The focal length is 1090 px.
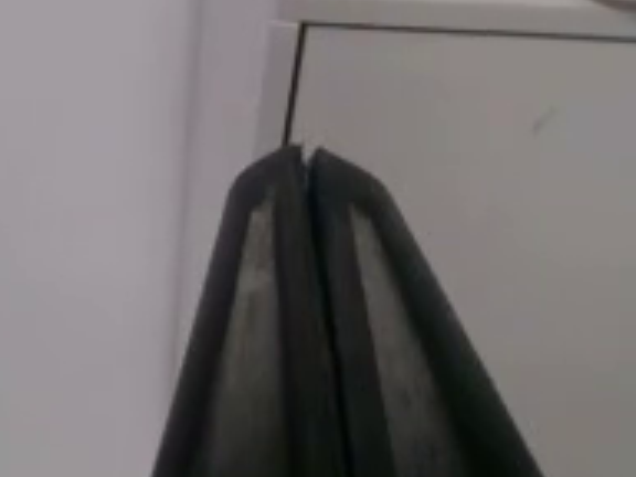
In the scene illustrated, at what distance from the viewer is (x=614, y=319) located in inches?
17.85

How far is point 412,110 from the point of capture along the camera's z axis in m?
0.37

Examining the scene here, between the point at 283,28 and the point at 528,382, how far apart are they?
8.34 inches

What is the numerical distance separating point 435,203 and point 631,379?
145 millimetres

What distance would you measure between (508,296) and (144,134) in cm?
33.9

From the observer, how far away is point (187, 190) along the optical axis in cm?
72.3

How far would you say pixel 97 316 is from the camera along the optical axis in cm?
80.0

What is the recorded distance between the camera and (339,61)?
34.8 cm

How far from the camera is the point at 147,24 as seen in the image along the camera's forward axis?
651mm

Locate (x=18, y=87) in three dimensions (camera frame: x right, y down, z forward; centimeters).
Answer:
(-19.1, -9.5, 66.6)

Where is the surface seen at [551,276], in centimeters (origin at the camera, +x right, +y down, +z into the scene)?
(8.9, 1.5, 43.2)

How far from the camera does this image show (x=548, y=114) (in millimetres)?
378

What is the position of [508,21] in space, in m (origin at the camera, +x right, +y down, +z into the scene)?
(0.059, -0.069, 0.349)

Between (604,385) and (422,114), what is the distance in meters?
0.18

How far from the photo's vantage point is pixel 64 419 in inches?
34.38

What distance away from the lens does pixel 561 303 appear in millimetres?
443
